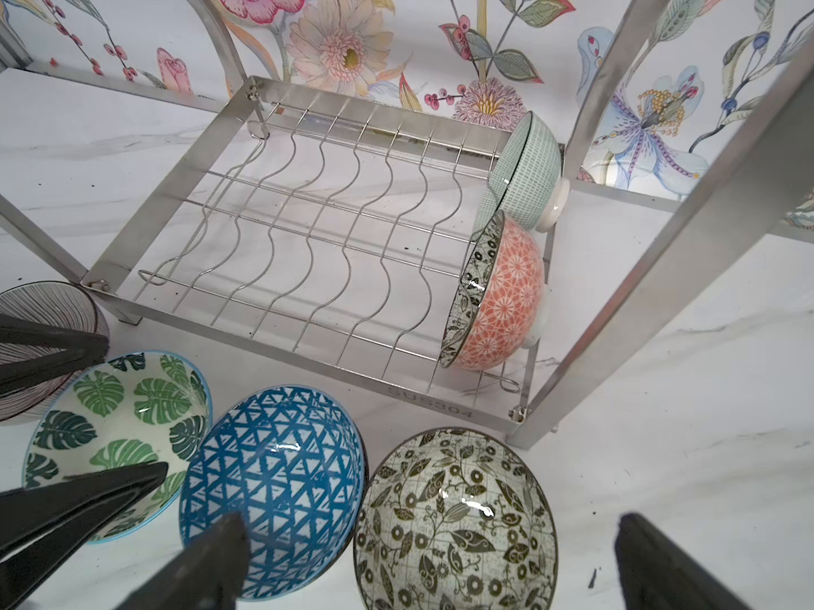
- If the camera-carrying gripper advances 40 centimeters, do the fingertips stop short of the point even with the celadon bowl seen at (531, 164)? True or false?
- false
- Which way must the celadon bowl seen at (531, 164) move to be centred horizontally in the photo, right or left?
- left
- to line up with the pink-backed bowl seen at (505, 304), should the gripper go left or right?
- right
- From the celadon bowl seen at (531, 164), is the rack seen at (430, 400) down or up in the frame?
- down
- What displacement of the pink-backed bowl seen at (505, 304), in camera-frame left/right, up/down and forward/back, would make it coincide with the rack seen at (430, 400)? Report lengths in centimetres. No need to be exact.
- left: 5 centimeters, then down: 6 centimeters, then forward: 4 centimeters
